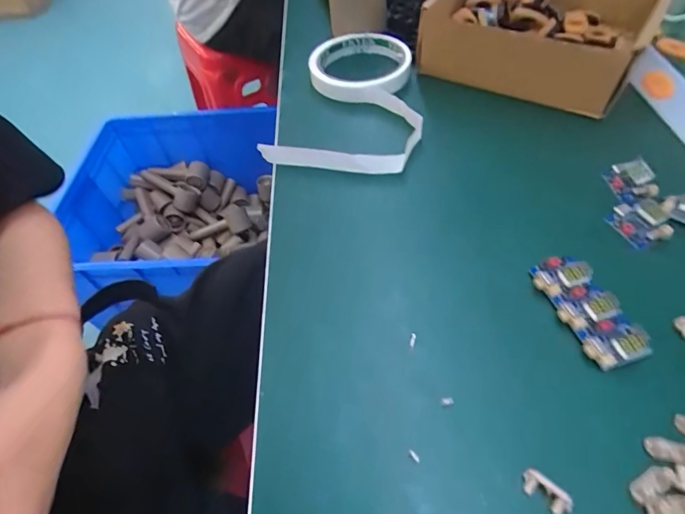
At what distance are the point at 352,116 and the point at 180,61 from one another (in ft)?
6.220

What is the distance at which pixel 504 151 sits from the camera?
1.074 ft

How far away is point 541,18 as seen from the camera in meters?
0.356

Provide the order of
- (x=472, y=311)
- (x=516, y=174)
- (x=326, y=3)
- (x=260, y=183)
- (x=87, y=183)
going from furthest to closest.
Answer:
1. (x=260, y=183)
2. (x=87, y=183)
3. (x=326, y=3)
4. (x=472, y=311)
5. (x=516, y=174)

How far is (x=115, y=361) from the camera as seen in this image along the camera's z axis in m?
0.339

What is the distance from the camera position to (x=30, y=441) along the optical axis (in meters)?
0.199

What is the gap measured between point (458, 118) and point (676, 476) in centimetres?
26.2

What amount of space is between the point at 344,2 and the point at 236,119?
595 mm

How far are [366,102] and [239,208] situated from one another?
0.773 meters

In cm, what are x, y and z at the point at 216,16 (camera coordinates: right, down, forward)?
(-27.2, -51.9, 88.8)

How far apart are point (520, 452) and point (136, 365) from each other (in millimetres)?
323

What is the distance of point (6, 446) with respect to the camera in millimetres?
190

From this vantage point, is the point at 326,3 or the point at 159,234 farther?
the point at 159,234

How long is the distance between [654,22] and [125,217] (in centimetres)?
104.4

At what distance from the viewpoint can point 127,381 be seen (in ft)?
1.120

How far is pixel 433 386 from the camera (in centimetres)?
39.4

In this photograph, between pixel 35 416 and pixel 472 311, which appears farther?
pixel 472 311

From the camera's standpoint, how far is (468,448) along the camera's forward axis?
1.220 feet

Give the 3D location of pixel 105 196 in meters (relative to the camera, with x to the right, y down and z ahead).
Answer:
(-0.556, -0.142, 0.966)

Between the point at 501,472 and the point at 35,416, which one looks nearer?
the point at 35,416

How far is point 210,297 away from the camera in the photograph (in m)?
0.381

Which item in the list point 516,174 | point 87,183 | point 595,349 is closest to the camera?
point 595,349

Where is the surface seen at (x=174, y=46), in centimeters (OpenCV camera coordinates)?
(-78.4, -98.5, 192.4)
